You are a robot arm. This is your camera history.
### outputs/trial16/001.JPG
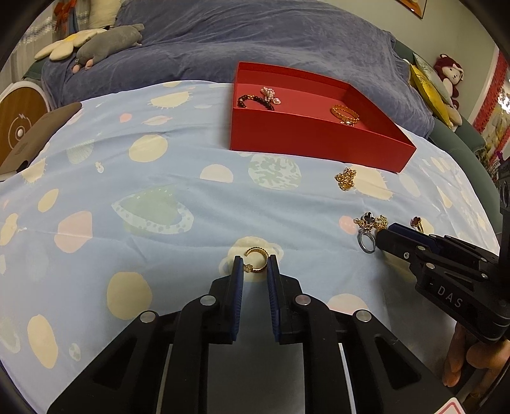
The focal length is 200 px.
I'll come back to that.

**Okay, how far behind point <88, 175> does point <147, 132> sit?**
1.8 in.

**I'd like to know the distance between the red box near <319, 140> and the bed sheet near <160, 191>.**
6.3 in.

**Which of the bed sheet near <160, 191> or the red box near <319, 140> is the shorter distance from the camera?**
The bed sheet.

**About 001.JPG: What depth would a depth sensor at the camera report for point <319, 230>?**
6.0 in.

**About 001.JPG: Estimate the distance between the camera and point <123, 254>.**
4.5 in.

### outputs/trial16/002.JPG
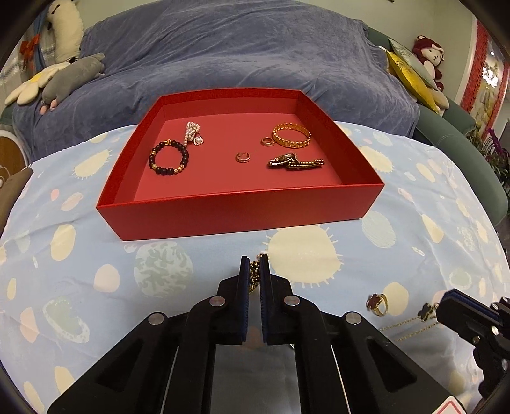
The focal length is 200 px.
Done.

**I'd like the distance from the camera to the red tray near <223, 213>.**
5.6 in.

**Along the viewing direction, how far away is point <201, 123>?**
11.0 in.

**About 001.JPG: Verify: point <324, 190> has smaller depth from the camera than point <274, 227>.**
No.

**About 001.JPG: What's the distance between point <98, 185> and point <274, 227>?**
6.7 in.

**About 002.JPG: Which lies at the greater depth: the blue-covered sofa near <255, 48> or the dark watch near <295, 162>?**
The blue-covered sofa.

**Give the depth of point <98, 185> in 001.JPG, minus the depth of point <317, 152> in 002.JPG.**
-4.1 in.

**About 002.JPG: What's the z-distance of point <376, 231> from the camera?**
7.1 in.

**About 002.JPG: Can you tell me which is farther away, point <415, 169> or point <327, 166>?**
Point <415, 169>.

